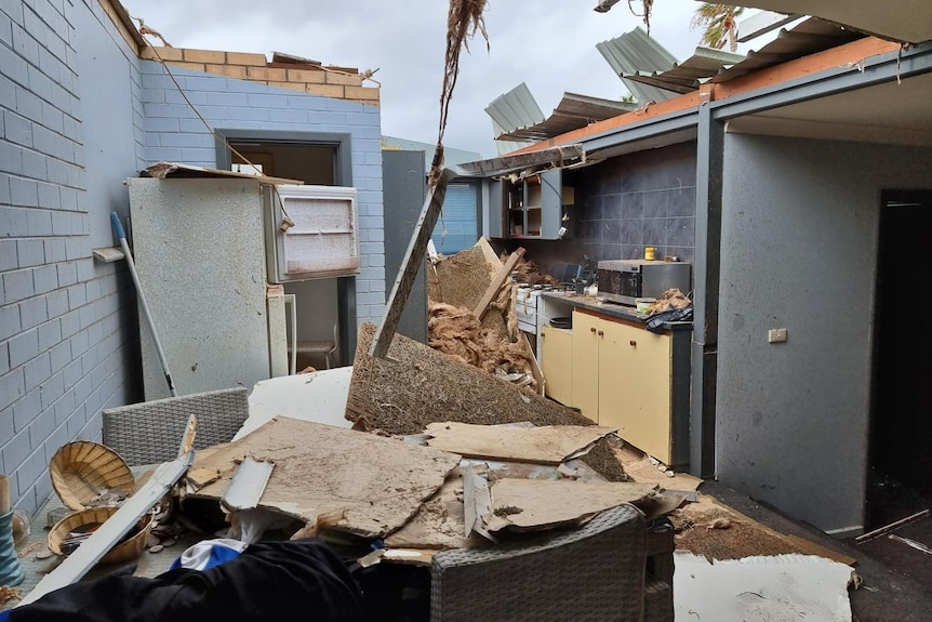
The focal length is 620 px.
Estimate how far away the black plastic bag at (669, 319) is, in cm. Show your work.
Opposite edges: (645, 327), (693, 312)
Physical size ≈ 35.0 cm
Apparent size = sqrt((693 - 645)^2 + (327 - 312)^2) = 50 px
Distance = focal length * physical size / apparent size = 620 * 35.0 / 50 = 434.0 cm
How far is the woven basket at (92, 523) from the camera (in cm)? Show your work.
Opposite edges: (52, 527), (147, 541)
Physical size ≈ 25.6 cm
Apparent size = sqrt((147 - 52)^2 + (541 - 527)^2) = 96 px
Distance = focal length * physical size / apparent size = 620 * 25.6 / 96 = 165.3 cm
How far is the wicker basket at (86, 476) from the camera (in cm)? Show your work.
Opposite edges: (49, 476), (133, 476)
Physical size ≈ 26.3 cm
Apparent size = 133 - 49 = 84 px
Distance = focal length * physical size / apparent size = 620 * 26.3 / 84 = 194.1 cm
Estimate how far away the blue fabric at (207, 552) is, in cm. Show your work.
Opposite edges: (169, 570), (245, 543)
Physical size ≈ 19.5 cm
Apparent size = sqrt((245 - 169)^2 + (570 - 543)^2) = 81 px
Distance = focal length * physical size / apparent size = 620 * 19.5 / 81 = 149.3 cm
